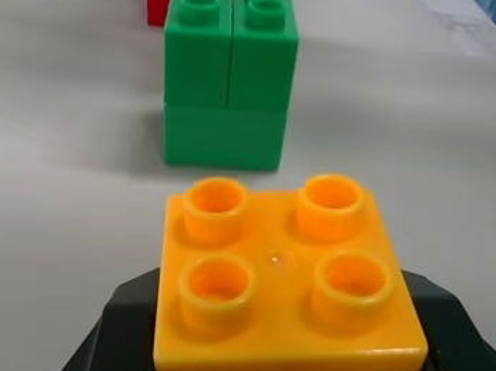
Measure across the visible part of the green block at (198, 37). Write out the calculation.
Real size ≈ 1.5 cm
Edges: (164, 36), (230, 39)
Size in the image = √((230 - 164)² + (39 - 36)²) = 66 px
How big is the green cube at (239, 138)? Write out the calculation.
Real size ≈ 3.0 cm
Edges: (164, 133), (282, 142)
Size in the image = √((282 - 164)² + (142 - 133)²) = 118 px
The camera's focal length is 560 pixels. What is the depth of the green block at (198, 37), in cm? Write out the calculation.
Distance = focal length × real size / size in the image = 560 × 1.5 / 66 = 12.7 cm
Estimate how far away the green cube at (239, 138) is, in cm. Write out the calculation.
Distance = focal length × real size / size in the image = 560 × 3.0 / 118 = 14.2 cm
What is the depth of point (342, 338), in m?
0.07
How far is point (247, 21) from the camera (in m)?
0.13
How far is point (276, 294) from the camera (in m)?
0.07
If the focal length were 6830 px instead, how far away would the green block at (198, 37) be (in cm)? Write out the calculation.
Distance = focal length × real size / size in the image = 6830 × 1.5 / 66 = 155.2 cm
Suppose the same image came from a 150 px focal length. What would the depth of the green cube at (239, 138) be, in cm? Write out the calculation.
Distance = focal length × real size / size in the image = 150 × 3.0 / 118 = 3.8 cm
